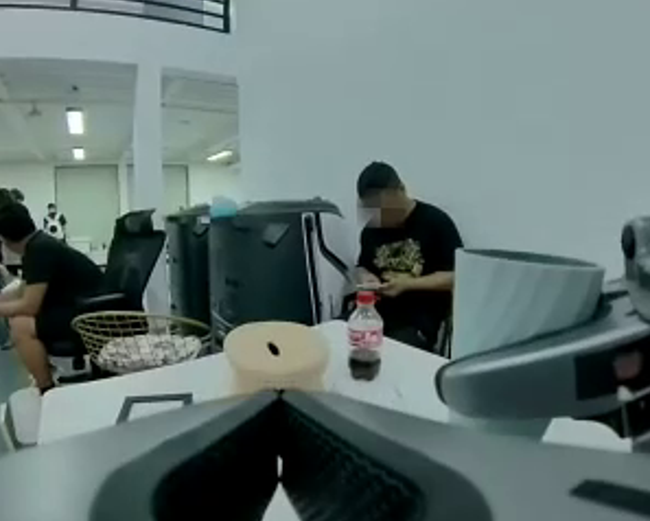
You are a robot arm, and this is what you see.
depth of the spot at pixel x=167, y=60: 2.42 meters.
which farther the spot at pixel x=279, y=25 or the spot at pixel x=86, y=340: The spot at pixel x=279, y=25.
the spot at pixel x=526, y=333 camera distance: 0.14 meters.
the spot at pixel x=9, y=241 vs the spot at pixel x=119, y=49 closest: The spot at pixel x=9, y=241.
the spot at pixel x=27, y=53 range from camera: 1.69 meters.
